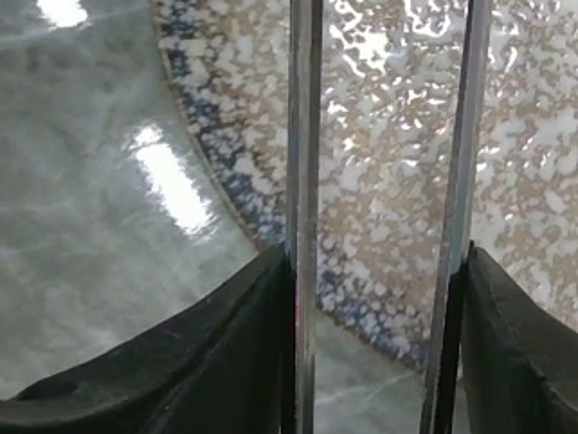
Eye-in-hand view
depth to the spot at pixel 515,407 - 73 millimetres
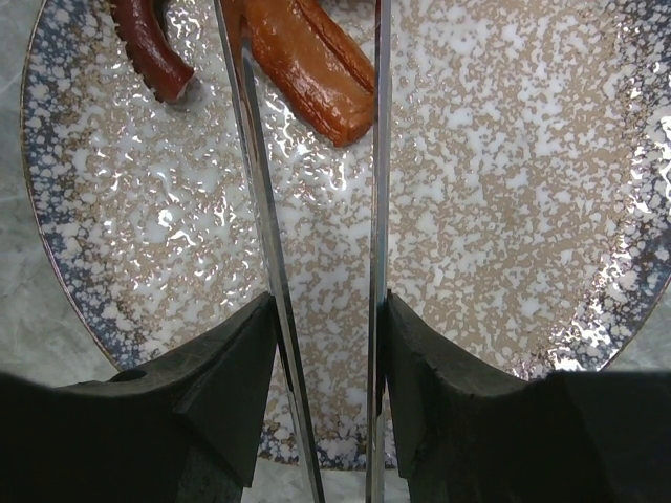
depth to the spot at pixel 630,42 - 177 millimetres
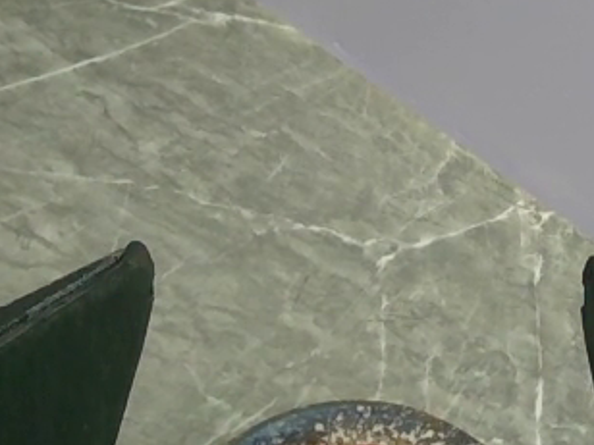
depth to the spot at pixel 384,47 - 586 millimetres
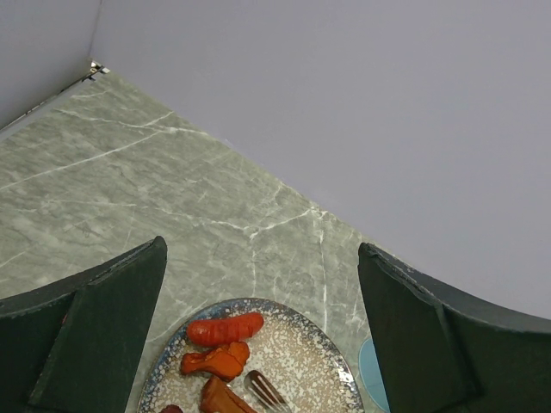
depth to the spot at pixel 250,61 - 507 millimetres
